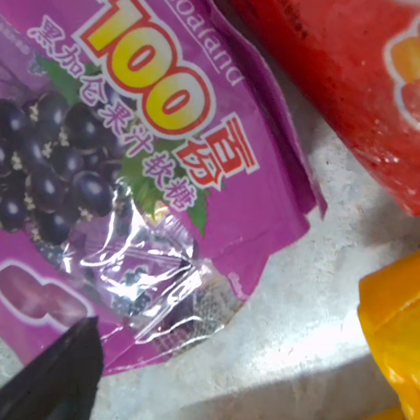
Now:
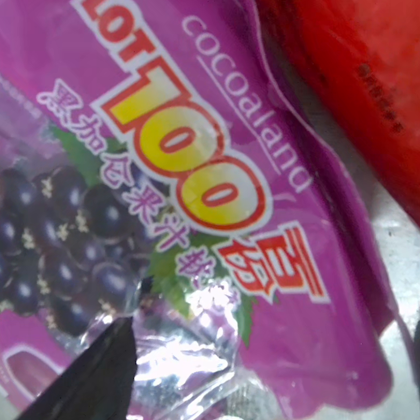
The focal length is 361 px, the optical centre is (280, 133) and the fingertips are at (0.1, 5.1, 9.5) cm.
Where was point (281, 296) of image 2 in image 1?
[226, 181]
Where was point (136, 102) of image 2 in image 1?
[108, 29]
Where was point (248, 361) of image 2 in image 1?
[204, 251]
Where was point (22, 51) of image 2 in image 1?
out of view
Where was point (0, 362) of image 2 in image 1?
out of view
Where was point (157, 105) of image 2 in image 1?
[125, 29]
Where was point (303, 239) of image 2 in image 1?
[239, 126]
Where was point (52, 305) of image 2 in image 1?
[37, 219]
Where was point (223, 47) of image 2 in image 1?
out of view
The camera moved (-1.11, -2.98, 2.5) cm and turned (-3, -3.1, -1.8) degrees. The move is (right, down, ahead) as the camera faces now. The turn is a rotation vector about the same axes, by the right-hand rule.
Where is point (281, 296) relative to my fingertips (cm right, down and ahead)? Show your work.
In image 1: (226, 181)
Lens distortion: small
Without the rotation = (226, 181) rotated by (3, 3.1, 1.8) degrees = (245, 160)
Disparity in y = 160 − 296 = -136 px
Pixels from centre = 160 − 133 = 27 px
Depth = (focal length × move down − pixels from centre × move ahead) ÷ disparity = (361 × (-2.98) − 27 × 2.5) ÷ (-136) = (-1075.78 − 67.5) ÷ (-136) = -1143.28 ÷ (-136) = 8.4 cm
Right of the camera ≈ 0.0 cm
Down from the camera ≈ 3.6 cm
Offset = (right, down, depth) − fingertips = (0.0, 3.6, 8.4) − (0.1, 5.1, 9.5) = (-0.1, -1.5, -1.1) cm
Between the fingers? no
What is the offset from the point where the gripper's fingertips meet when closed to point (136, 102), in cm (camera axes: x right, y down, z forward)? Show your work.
In image 1: (108, 29)
Lens distortion: small
Without the rotation = (108, 29) rotated by (3, 3.1, 1.8) degrees = (132, 6)
Disparity in y = 6 − 102 = -96 px
Pixels from centre = 6 − 133 = -127 px
Depth = (focal length × move down − pixels from centre × move ahead) ÷ disparity = (361 × (-2.98) − (-127) × 2.5) ÷ (-96) = (-1075.78 − (-317.5)) ÷ (-96) = -758.28 ÷ (-96) = 7.9 cm
Right of the camera = (x − centre x) × depth ÷ focal length = (136 − 280) × 7.9 ÷ 361 = -3.2 cm
Down from the camera = (y − centre y) × depth ÷ focal length = (102 − 133) × 7.9 ÷ 361 = -0.7 cm
Offset = (right, down, depth) − fingertips = (-3.2, -0.7, 7.9) − (0.1, 5.1, 9.5) = (-3.3, -5.8, -1.6) cm
Between the fingers? no
